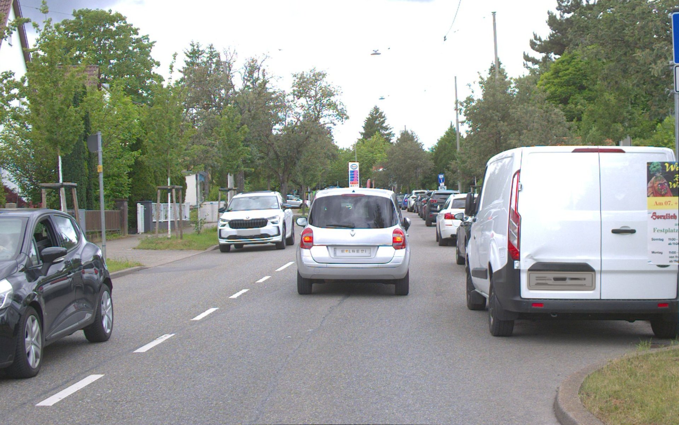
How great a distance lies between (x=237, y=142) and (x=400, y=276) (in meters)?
32.4

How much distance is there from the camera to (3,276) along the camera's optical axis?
10.1 metres

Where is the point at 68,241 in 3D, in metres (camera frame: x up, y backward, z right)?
(-0.33, -11.87, -2.63)

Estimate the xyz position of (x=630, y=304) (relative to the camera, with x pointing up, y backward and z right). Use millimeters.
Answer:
(-930, -11757, 2847)

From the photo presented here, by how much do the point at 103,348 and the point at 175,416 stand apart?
13.8 feet

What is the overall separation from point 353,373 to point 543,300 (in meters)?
2.44

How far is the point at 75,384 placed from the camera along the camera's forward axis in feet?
32.2

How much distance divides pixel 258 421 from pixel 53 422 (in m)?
1.38

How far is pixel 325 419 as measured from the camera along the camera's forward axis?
829 cm

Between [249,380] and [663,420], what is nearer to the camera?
[663,420]

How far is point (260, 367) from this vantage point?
10.6 m

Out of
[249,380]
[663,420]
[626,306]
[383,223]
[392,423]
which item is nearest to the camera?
[663,420]

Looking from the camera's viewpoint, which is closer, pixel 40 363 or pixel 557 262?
pixel 40 363

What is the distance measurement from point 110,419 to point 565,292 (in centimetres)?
525

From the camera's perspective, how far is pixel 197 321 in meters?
14.8

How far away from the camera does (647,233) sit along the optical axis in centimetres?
1177

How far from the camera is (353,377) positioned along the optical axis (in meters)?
10.2

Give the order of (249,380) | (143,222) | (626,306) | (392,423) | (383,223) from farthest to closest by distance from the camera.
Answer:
1. (143,222)
2. (383,223)
3. (626,306)
4. (249,380)
5. (392,423)

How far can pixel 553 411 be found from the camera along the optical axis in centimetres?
854

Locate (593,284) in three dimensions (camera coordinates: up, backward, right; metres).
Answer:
(-0.74, -11.85, 2.50)

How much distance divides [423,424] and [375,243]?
8.77 m

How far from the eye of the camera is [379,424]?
812cm

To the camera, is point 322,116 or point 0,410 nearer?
point 0,410
